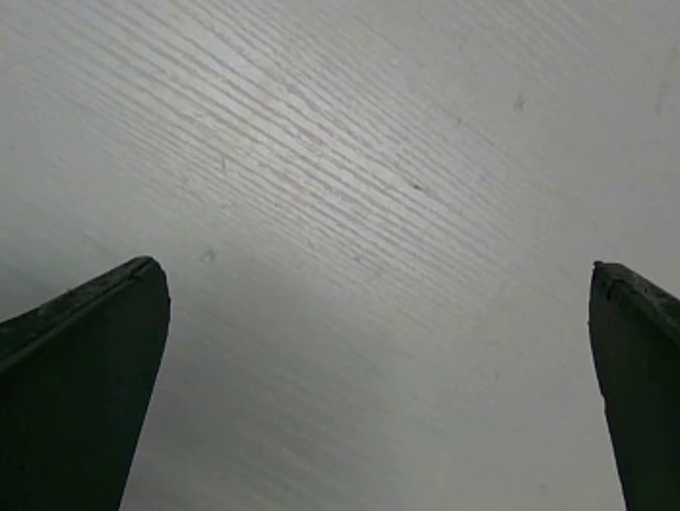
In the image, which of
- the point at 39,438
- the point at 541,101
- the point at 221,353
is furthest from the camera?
the point at 541,101

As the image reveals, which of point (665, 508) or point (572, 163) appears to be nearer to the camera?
point (665, 508)

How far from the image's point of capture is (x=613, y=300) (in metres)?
0.13

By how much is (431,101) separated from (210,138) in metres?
0.08

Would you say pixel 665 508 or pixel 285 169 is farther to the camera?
pixel 285 169

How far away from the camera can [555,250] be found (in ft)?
0.93

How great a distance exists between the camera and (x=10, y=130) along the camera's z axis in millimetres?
231

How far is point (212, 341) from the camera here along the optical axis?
250mm

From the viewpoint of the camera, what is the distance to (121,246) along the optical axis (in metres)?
0.24

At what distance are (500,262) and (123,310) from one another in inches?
6.89

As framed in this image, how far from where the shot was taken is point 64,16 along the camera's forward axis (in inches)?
9.14

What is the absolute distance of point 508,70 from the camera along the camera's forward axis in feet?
0.90

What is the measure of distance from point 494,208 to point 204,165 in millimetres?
104

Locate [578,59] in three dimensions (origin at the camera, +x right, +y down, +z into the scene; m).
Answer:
(0.091, -0.075, 0.281)

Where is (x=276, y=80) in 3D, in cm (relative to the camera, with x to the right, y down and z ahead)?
(-2.1, -5.8, 25.1)

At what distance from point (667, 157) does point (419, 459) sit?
15.3 centimetres

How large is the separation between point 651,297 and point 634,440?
2.3cm

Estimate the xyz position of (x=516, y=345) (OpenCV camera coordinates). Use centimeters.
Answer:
(6.5, 3.3, 28.0)

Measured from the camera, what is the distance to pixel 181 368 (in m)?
0.25

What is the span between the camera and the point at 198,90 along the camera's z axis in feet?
0.80

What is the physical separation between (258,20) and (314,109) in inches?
1.35

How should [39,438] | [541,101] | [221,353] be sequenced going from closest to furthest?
[39,438]
[221,353]
[541,101]

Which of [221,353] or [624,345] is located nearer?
[624,345]
